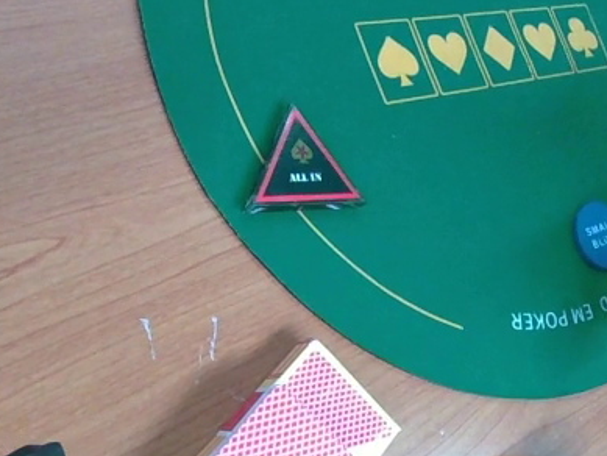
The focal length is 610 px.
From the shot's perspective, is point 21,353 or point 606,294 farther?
point 606,294

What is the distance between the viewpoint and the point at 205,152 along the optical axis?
1.053 feet

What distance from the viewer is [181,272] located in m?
0.301

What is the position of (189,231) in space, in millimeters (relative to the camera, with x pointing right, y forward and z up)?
(-56, 308, -2)

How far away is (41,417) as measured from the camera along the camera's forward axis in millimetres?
261

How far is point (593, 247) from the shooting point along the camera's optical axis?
0.406 metres

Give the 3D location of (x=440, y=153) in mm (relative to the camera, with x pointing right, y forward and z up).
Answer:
(86, 381, 46)

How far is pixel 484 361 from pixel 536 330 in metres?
0.047

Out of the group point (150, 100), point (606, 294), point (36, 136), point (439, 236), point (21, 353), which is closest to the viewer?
point (21, 353)

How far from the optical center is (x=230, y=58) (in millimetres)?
342

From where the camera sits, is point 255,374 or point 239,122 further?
point 239,122

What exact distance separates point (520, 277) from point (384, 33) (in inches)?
6.95

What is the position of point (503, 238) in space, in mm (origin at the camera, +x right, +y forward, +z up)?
(127, 382, -7)

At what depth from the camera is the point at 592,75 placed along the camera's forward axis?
1.512ft

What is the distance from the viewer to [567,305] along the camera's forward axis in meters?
0.387

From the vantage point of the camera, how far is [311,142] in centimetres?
33.5

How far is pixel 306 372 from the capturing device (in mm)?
289

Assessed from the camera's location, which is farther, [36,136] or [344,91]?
[344,91]

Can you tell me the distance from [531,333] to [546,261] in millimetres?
52

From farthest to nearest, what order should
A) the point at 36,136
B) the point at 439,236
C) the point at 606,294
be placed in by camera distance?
the point at 606,294 → the point at 439,236 → the point at 36,136

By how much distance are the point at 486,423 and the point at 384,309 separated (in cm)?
9.1

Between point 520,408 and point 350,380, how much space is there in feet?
0.416

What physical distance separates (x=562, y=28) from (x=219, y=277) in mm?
336
